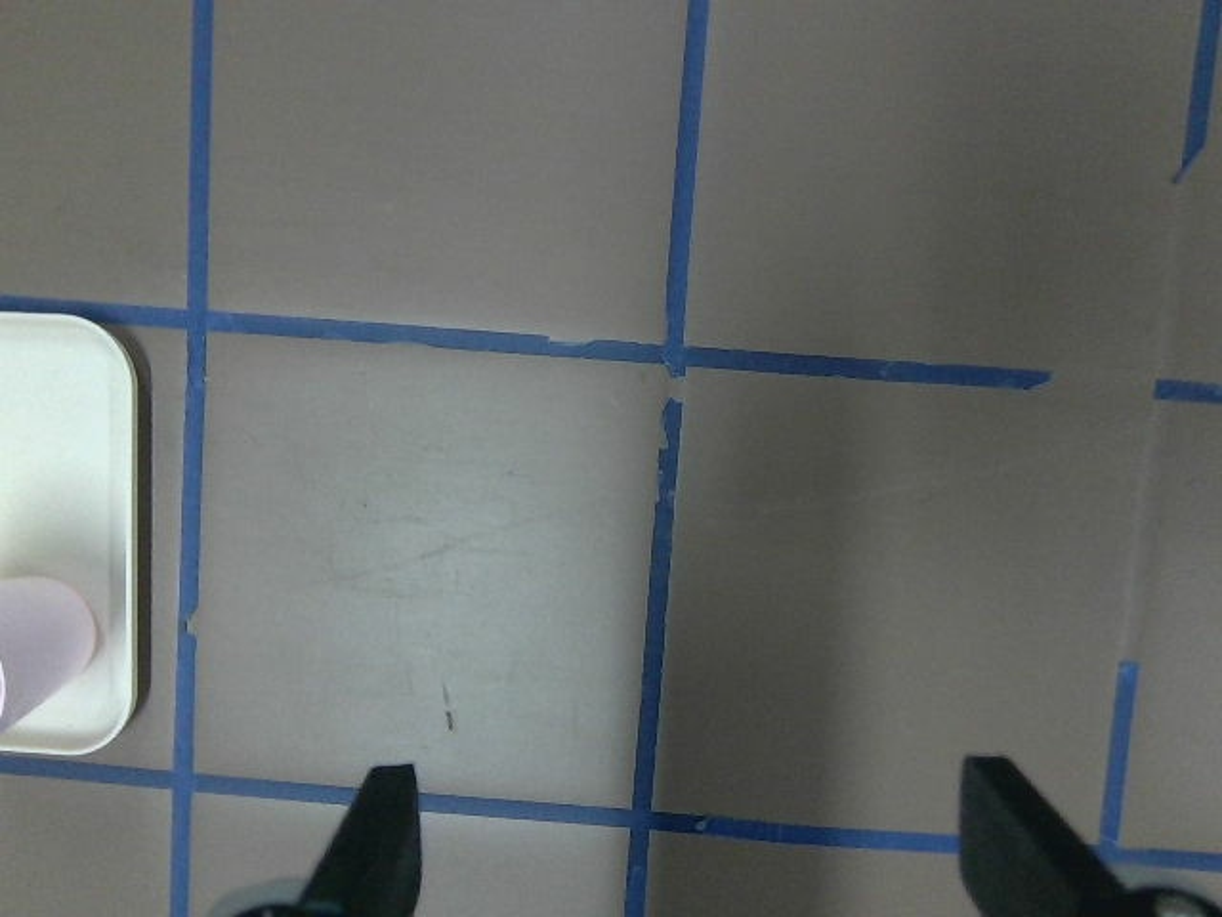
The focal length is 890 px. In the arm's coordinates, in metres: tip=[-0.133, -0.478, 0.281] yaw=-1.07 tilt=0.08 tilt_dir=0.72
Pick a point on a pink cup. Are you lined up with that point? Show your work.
Pink cup: at (48, 631)
Spot straight below the gripper: (656, 555)
Offset right in the picture ≈ -0.289 m
Offset up in the picture ≈ -0.026 m
Picture right, in the arm's axes = (cos(yaw), sin(yaw)) = (cos(-1.07), sin(-1.07)) = (0.480, -0.877)
Picture up, in the arm's axes = (-sin(yaw), cos(yaw)) = (0.877, 0.480)
Move = offset right * picture right + offset up * picture up = -0.289 * (0.480, -0.877) + (-0.026) * (0.877, 0.480) = (-0.162, 0.241) m
Goal = tip + move = (-0.133, -0.478) + (-0.162, 0.241) = (-0.295, -0.237) m
Length of the move = sqrt((-0.162)^2 + 0.241^2) = 0.290 m
Lined up (within 0.02 m)? 0.290 >= 0.02, so no
